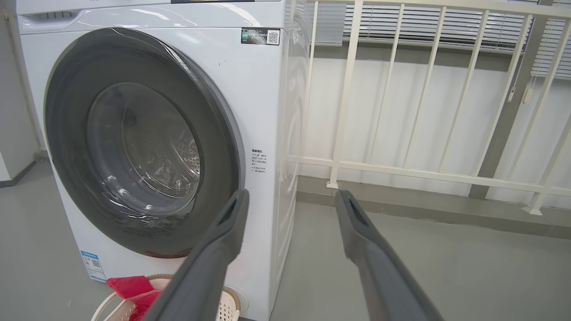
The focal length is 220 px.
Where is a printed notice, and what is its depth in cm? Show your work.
Pixel: (258, 156)
Endpoints: (258, 172), (259, 149)
Apparent span = sqrt((259 - 258)^2 + (172 - 149)^2) = 23 px
True span ≈ 4.5 cm
Distance = focal length * true span / apparent span = 220 * 4.5 / 23 = 43.0 cm
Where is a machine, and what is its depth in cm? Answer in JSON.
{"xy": [167, 79], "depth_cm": 38.2}
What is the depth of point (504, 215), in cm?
116.7
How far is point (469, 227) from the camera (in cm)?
116.4
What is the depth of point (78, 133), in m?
0.489
